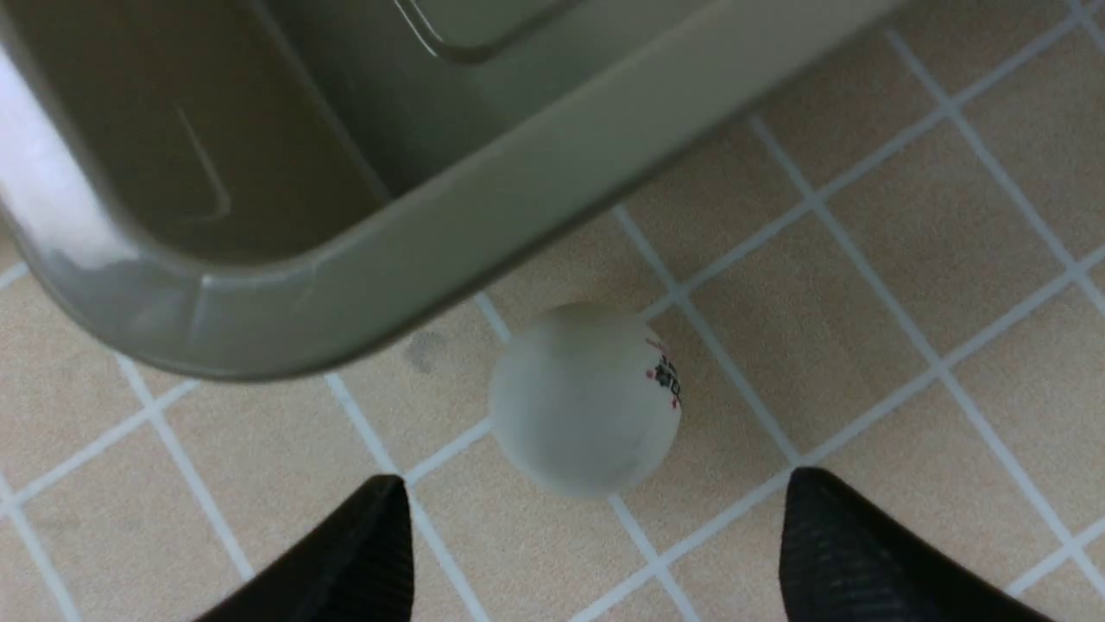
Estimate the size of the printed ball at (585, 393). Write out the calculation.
Real span ≈ 3.8 cm
Edge pixels: (585, 302), (585, 498)
Span in pixels = 498 − 302 = 196 px
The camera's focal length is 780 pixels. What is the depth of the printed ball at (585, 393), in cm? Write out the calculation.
Depth = focal length × real span / span in pixels = 780 × 3.8 / 196 = 15.1 cm
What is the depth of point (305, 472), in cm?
18.2
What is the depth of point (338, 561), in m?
0.089
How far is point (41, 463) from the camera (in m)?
0.185
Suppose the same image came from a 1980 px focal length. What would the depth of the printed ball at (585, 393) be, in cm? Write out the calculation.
Depth = focal length × real span / span in pixels = 1980 × 3.8 / 196 = 38.4 cm
